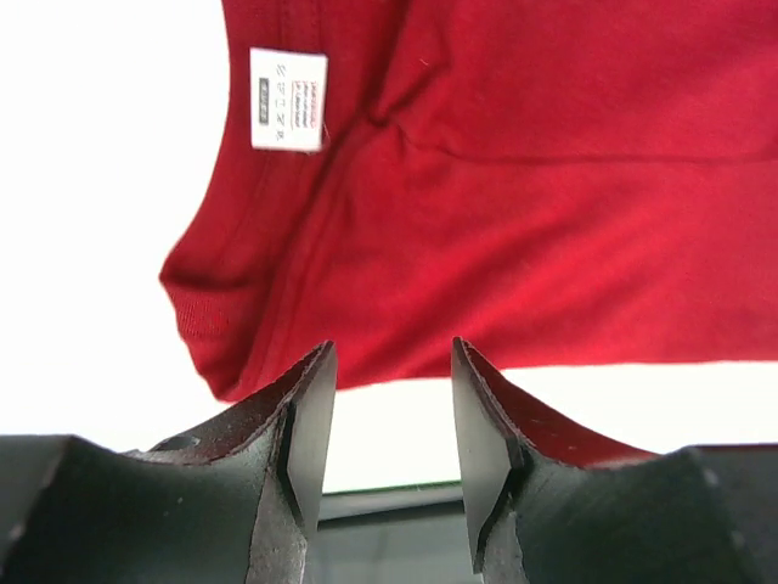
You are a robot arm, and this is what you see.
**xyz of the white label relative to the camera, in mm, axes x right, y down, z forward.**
(-32, -63, 140)

